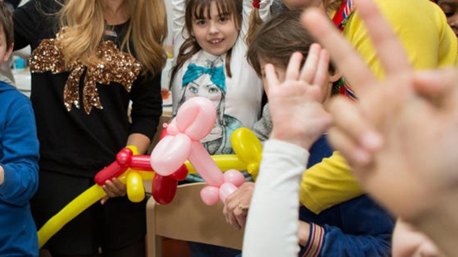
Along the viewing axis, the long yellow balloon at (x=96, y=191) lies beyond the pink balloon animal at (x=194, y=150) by 30 centimetres.
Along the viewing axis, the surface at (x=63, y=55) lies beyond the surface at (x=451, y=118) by 124 centimetres.
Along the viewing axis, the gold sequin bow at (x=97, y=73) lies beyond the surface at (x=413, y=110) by 123 centimetres.
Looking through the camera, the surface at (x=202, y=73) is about 225 centimetres away.
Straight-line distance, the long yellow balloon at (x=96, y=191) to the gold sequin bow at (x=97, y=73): 37 centimetres.
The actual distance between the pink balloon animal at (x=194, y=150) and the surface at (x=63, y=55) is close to 60 centimetres.
